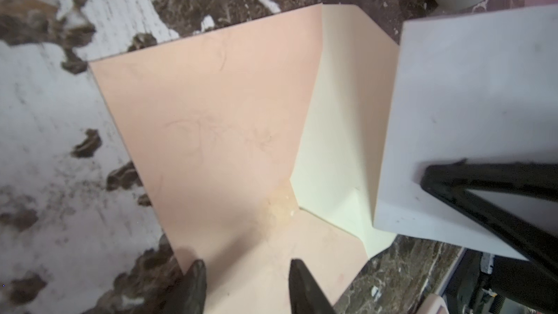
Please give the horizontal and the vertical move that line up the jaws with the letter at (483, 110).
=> right: 4.0 inches / up: 2.1 inches
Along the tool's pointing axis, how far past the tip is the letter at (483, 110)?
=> 1.2 inches
